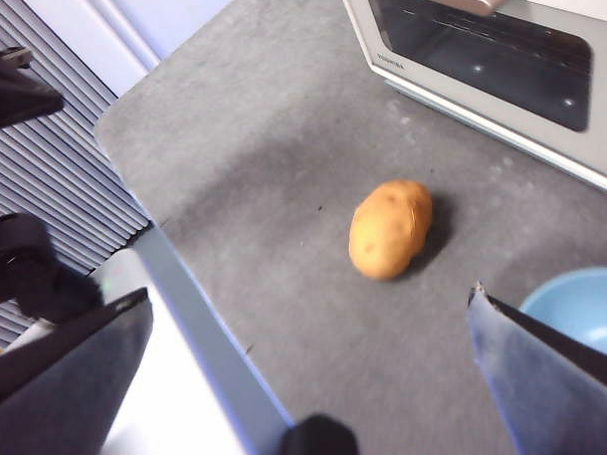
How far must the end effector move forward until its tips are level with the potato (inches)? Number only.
9.2
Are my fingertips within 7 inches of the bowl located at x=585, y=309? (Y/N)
N.
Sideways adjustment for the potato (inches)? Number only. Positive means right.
+2.6
